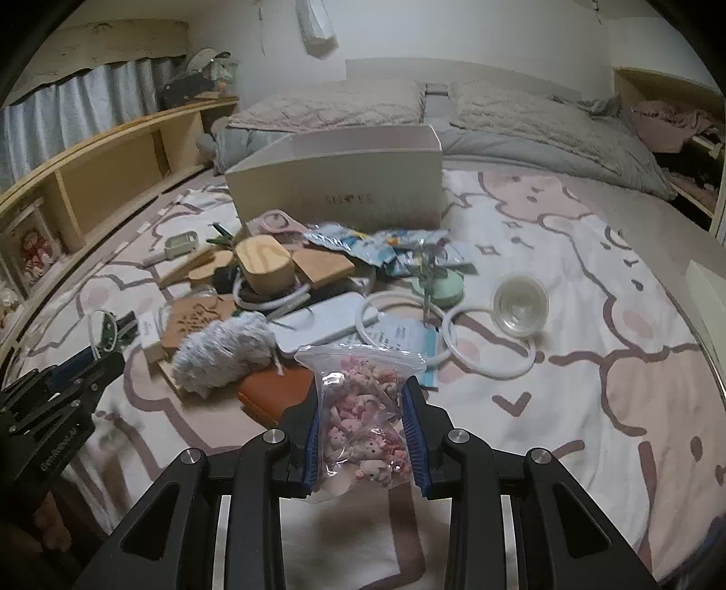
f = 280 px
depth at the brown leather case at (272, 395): 0.166 meters
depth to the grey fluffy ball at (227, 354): 0.166 meters
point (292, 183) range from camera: 0.339 meters
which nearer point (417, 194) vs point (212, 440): point (212, 440)
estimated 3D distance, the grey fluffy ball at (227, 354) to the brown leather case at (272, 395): 0.040 meters
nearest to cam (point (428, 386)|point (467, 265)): point (428, 386)
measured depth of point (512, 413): 0.156 meters
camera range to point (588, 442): 0.124 meters
